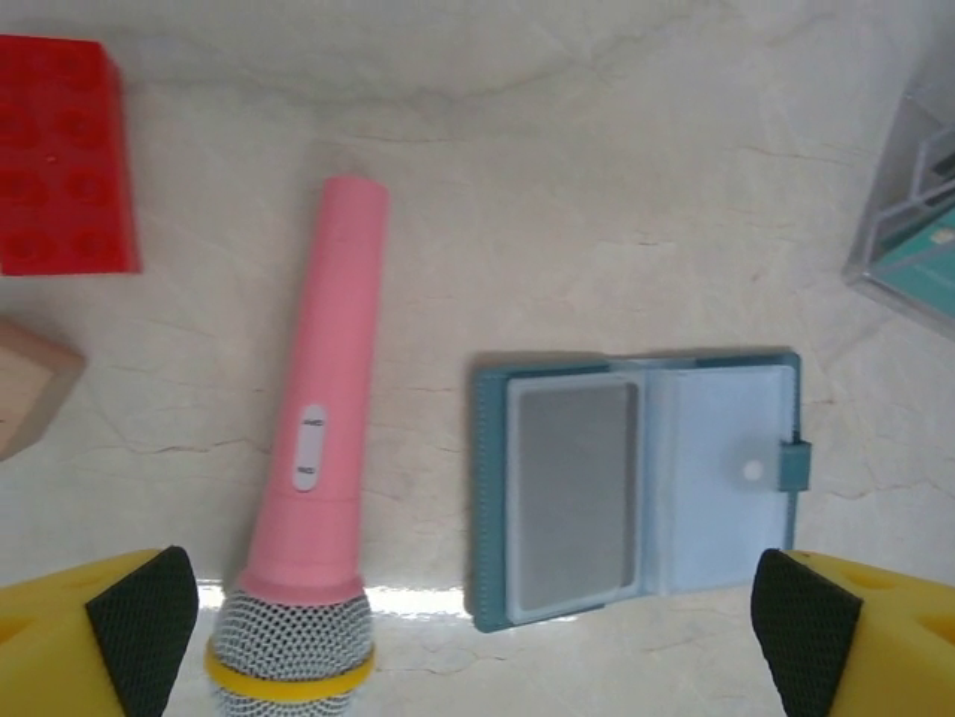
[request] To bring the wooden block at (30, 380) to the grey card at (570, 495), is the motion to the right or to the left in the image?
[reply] Right
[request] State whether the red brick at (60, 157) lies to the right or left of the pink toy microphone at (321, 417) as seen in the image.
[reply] Left
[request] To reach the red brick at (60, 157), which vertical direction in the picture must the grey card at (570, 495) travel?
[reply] Up
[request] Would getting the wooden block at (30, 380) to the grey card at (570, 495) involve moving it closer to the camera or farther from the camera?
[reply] Farther
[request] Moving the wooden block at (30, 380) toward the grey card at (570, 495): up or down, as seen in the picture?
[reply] Down
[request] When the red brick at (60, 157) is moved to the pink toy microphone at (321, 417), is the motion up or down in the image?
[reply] Down
